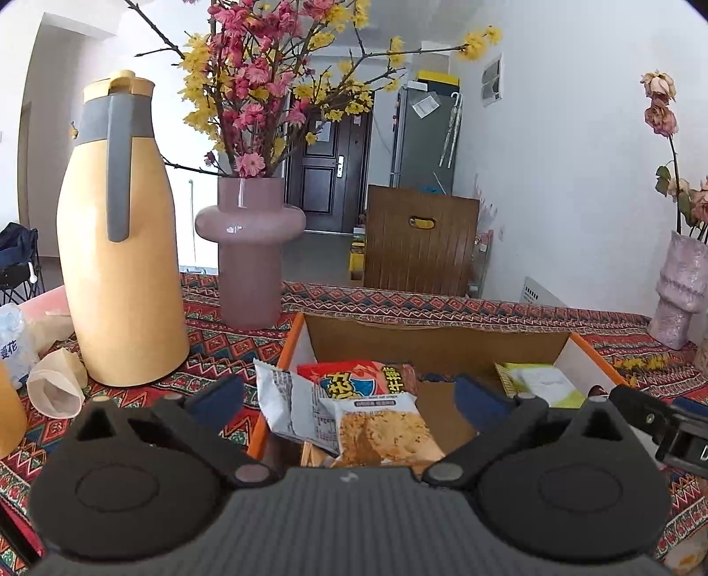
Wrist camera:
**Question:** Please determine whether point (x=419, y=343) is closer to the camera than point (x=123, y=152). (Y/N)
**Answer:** N

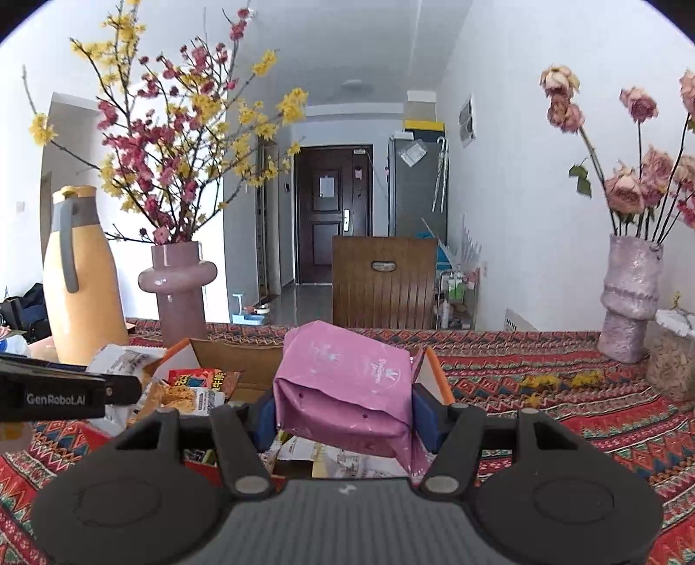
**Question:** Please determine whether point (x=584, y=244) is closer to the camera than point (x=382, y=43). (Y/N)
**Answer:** Y

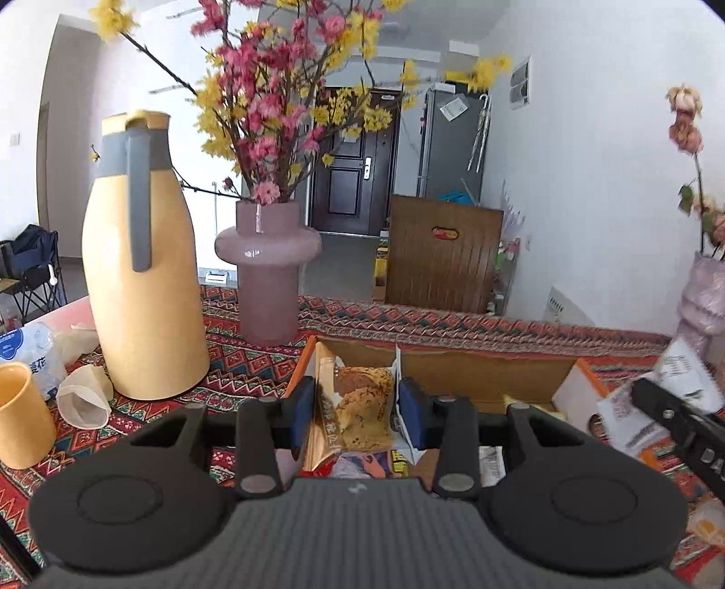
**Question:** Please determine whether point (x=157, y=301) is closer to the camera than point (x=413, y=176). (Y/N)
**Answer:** Y

